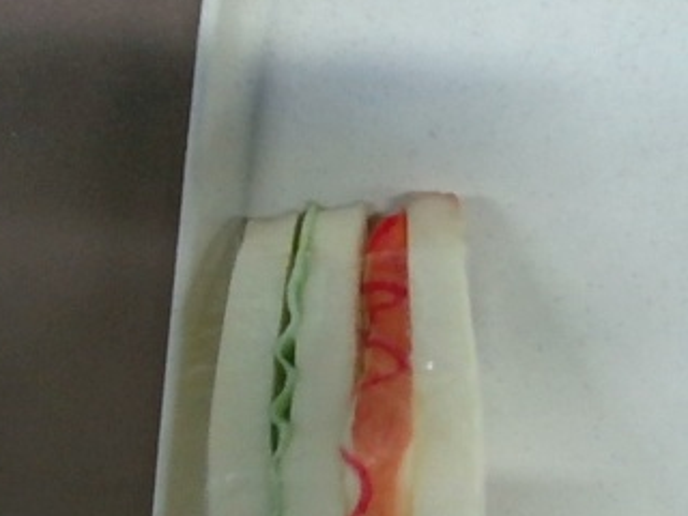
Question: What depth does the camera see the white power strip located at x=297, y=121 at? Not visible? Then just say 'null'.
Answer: null

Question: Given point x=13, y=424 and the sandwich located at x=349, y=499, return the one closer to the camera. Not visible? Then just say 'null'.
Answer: the sandwich located at x=349, y=499

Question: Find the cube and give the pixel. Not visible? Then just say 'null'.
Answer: null

